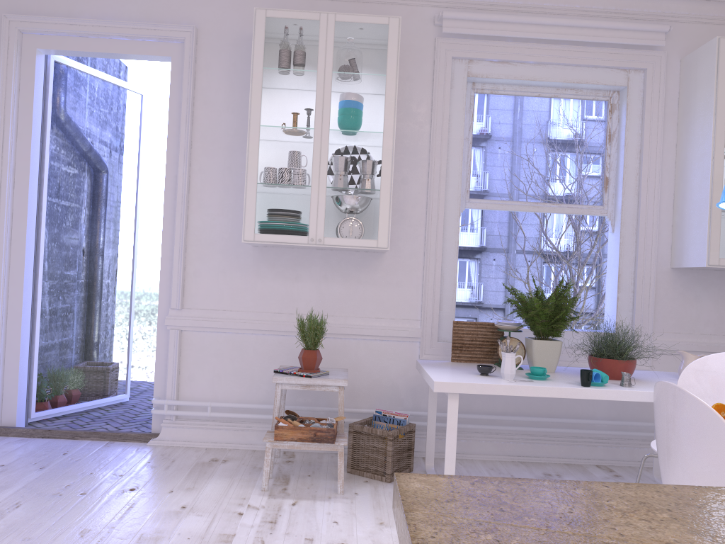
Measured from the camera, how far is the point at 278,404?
10.8 ft

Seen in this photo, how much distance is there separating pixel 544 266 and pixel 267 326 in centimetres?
439

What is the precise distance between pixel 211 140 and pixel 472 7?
1.82m

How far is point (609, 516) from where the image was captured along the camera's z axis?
67 cm

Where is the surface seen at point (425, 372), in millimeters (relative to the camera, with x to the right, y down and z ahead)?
(321, 508, 3182)

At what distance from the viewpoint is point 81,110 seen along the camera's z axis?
4339 mm

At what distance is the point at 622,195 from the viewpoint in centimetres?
397

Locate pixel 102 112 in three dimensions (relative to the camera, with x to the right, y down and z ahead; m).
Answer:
(-1.87, -1.14, 4.51)

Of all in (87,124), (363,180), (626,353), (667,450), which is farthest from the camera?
(87,124)

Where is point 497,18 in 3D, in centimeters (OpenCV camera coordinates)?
(82, -153, 379)

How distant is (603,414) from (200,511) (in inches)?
98.7

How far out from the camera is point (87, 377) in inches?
177

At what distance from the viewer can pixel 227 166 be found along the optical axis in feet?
12.7

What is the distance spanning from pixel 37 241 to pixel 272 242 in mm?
1698

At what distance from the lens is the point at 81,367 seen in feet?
14.6

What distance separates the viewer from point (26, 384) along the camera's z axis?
13.1ft

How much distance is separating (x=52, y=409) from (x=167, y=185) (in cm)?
173

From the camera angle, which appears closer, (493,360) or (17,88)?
(493,360)

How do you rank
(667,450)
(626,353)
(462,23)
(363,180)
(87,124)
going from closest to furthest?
(667,450), (626,353), (363,180), (462,23), (87,124)

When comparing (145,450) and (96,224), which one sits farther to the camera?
(96,224)

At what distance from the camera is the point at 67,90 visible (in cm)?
423

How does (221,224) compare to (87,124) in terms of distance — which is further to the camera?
(87,124)

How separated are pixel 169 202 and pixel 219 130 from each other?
547 mm
